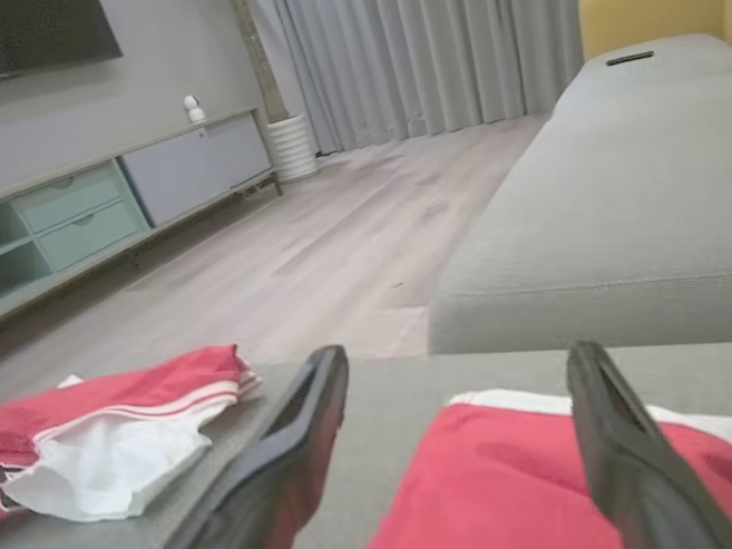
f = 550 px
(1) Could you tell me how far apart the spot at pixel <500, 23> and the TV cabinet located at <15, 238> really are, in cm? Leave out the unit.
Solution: 288.3
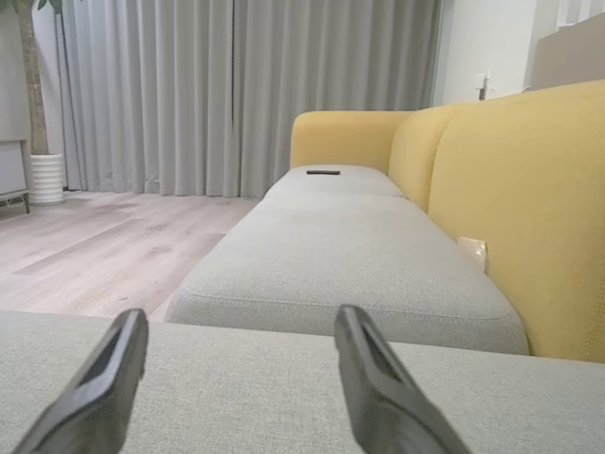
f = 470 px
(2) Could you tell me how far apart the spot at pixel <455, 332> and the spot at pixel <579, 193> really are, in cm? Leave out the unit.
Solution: 24.7
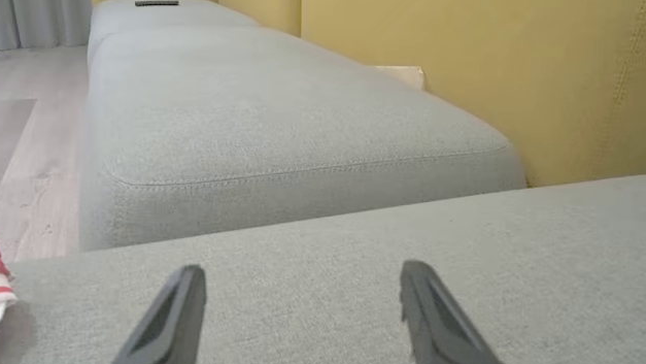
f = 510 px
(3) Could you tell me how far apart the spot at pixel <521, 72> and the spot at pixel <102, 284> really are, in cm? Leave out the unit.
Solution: 65.7
